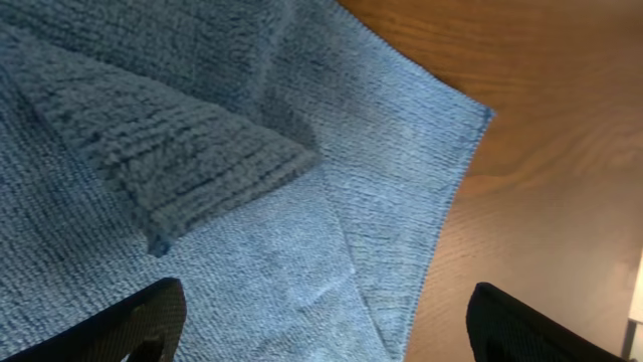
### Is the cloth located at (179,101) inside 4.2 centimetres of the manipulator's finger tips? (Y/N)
N

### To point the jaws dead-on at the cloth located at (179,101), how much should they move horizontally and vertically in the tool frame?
left: 4.5 centimetres / up: 5.0 centimetres

